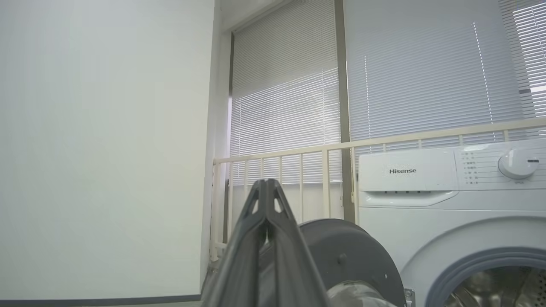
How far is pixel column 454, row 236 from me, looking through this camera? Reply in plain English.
Relative to the camera, pixel column 454, row 236 sits at a depth of 40.9 cm.
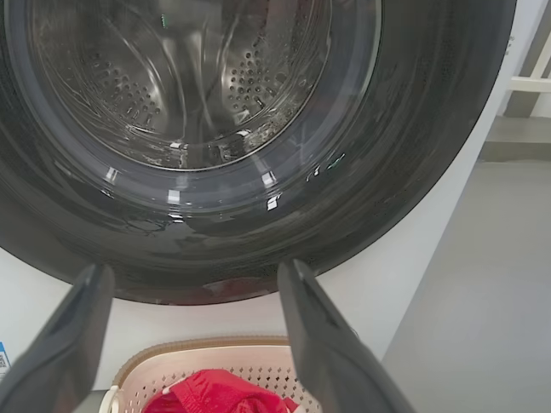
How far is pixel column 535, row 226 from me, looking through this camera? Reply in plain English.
Relative to the camera, pixel column 535, row 226 sits at a depth of 114.5 cm.
